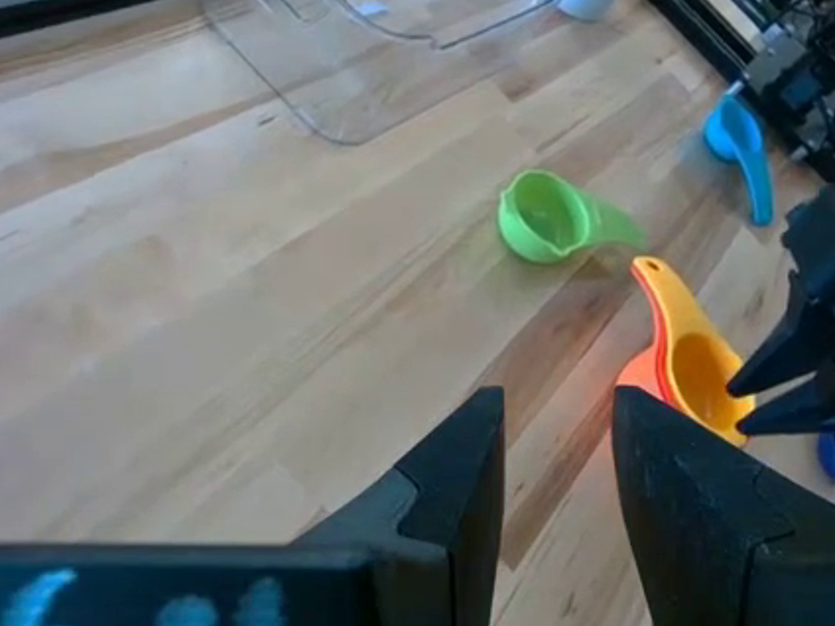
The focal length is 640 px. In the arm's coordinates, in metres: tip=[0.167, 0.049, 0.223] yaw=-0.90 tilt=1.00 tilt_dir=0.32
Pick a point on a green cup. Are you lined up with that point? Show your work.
Green cup: at (558, 221)
Spot straight below the gripper: (286, 600)
Offset right in the image: about 0.146 m
Offset up in the image: about 0.263 m
Image right, in the arm's axes = (cos(yaw), sin(yaw)) = (cos(-0.90), sin(-0.90)) = (0.622, -0.783)
Image up, in the arm's axes = (-sin(yaw), cos(yaw)) = (0.783, 0.622)
Move = offset right * image right + offset up * image up = 0.146 * (0.622, -0.783) + 0.263 * (0.783, 0.622) = (0.297, 0.049) m
Goal = tip + move = (0.167, 0.049) + (0.297, 0.049) = (0.464, 0.098) m
Length of the move = sqrt(0.297^2 + 0.049^2) = 0.301 m
Lined up (within 0.02 m)? 0.301 >= 0.02, so no
